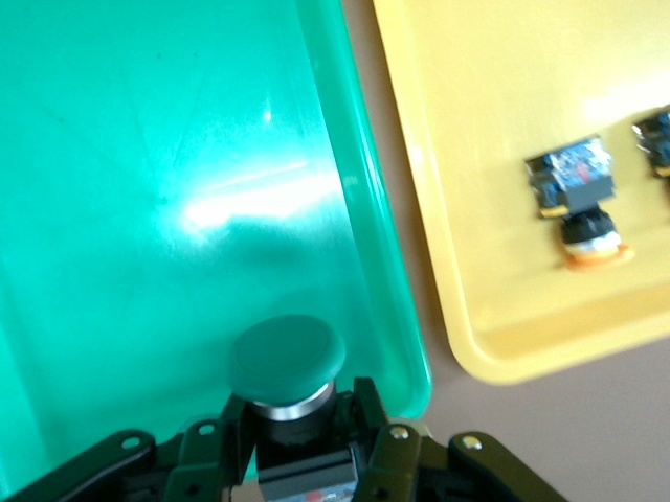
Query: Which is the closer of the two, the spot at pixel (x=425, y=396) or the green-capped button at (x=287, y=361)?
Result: green-capped button at (x=287, y=361)
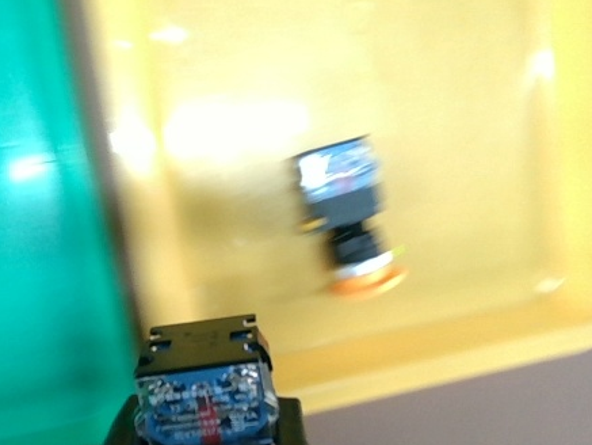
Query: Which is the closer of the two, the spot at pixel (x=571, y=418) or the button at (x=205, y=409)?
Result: button at (x=205, y=409)
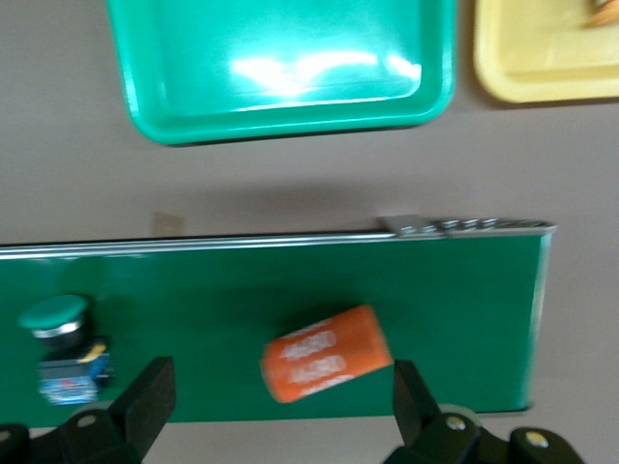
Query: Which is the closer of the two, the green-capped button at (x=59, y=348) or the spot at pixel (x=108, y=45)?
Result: green-capped button at (x=59, y=348)
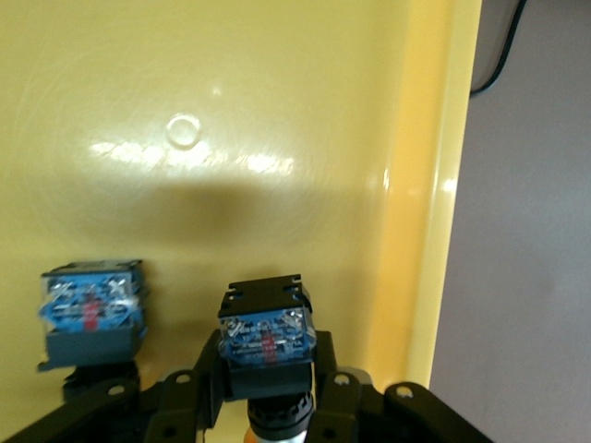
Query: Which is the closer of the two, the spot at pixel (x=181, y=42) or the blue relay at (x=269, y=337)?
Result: blue relay at (x=269, y=337)
